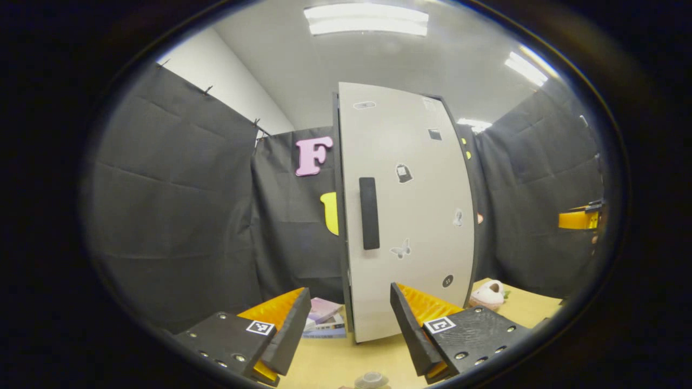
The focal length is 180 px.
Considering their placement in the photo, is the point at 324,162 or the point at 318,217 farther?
the point at 324,162

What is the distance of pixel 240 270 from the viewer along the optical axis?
844 mm

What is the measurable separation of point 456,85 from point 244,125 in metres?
2.50

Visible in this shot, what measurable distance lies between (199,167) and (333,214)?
90.3cm

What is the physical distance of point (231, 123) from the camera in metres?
0.98

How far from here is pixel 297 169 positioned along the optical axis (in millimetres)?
1274

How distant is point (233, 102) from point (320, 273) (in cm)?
217.0

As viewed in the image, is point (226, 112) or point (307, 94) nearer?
point (226, 112)

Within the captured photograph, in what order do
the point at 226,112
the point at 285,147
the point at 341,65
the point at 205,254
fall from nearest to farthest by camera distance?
1. the point at 205,254
2. the point at 226,112
3. the point at 285,147
4. the point at 341,65

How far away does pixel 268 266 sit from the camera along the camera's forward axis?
1006 mm

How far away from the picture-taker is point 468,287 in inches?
13.57

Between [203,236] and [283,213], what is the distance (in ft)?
1.88

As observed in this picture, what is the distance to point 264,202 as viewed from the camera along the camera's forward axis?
3.675ft

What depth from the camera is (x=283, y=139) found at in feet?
4.55

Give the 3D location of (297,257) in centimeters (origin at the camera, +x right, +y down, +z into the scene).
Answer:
(-30.2, 43.8, 100.5)

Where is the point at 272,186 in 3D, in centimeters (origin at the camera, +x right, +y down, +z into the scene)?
(-54.0, -8.9, 119.5)

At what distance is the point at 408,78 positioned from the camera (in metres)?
2.03

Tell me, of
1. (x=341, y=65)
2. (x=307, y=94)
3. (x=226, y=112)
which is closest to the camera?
(x=226, y=112)

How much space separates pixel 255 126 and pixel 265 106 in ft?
4.12

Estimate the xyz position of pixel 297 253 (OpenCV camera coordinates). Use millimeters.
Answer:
(-306, 411, 1014)

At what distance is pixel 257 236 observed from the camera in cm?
105.3

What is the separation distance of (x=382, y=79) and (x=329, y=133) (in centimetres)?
187.6

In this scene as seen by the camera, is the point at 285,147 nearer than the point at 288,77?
Yes
